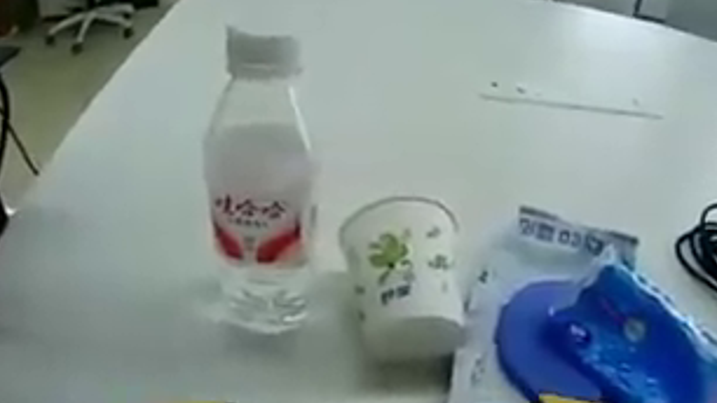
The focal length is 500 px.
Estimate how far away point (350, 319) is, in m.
0.292
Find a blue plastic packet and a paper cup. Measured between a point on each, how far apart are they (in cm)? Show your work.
Blue plastic packet: pixel (654, 364), depth ≈ 25.9 cm
Paper cup: pixel (394, 240), depth ≈ 26.8 cm
Difference in the image plane ≈ 17.9 cm
Depth difference = 26.8 − 25.9 = 0.9 cm
Total distance = √(difference in the image plane² + depth difference²) = √(17.9² + 0.9²) = 17.9 cm
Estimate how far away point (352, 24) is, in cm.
73.4
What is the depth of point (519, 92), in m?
0.601
